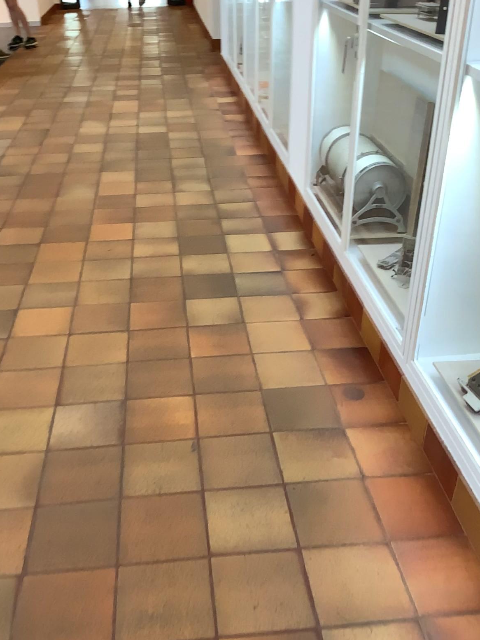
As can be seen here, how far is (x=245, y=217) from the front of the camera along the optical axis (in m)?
3.94

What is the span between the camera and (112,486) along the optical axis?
204cm

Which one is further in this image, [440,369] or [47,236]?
[47,236]

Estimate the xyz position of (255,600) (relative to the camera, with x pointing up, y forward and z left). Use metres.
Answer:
(-0.72, 1.69, -0.04)

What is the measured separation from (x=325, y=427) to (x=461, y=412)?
1.53 feet

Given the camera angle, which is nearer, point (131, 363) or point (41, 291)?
point (131, 363)

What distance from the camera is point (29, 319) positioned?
292cm

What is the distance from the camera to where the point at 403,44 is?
232 cm

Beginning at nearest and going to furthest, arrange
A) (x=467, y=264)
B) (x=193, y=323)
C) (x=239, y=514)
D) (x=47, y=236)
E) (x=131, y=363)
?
1. (x=239, y=514)
2. (x=467, y=264)
3. (x=131, y=363)
4. (x=193, y=323)
5. (x=47, y=236)

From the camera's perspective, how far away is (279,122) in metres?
4.78

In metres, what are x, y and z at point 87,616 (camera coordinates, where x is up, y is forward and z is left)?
(-0.75, 1.65, 0.39)

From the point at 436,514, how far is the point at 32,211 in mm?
3066

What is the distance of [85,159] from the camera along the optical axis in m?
4.92

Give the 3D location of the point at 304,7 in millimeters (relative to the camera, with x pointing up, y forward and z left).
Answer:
(1716, 3680, -353)

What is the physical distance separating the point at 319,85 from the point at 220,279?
1.24 metres

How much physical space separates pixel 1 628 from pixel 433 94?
75.2 inches

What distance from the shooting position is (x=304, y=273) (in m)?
3.32

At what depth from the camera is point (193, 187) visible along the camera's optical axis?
4.40 metres

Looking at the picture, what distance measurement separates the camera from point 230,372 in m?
2.57

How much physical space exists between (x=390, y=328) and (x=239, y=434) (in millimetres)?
697

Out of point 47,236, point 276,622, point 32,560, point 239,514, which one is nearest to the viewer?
point 276,622

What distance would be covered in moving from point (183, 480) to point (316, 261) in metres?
1.70

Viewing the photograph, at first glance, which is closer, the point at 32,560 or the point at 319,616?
the point at 319,616
